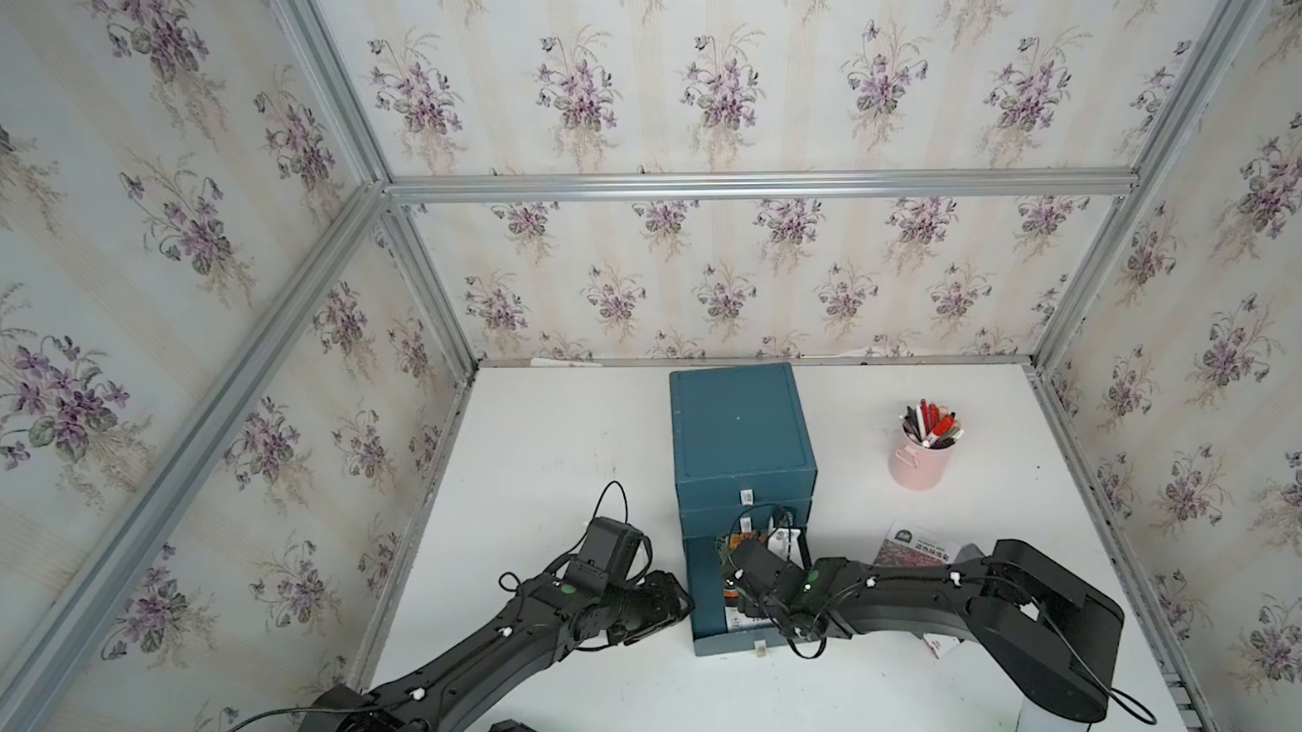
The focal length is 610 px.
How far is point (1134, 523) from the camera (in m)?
1.023
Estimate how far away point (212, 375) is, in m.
0.669
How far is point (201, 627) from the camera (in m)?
0.652
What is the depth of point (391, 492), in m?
1.002
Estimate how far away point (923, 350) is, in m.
1.259
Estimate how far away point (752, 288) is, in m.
1.143
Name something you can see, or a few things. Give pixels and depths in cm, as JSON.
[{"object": "pink pen cup", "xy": [917, 467], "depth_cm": 97.3}, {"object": "red and black pens", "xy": [924, 422], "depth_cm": 100.1}]
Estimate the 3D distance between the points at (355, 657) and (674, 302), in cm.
77.3
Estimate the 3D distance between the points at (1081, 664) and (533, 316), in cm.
104.2
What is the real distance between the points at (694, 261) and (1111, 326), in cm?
74.7
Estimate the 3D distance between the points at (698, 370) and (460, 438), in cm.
51.4
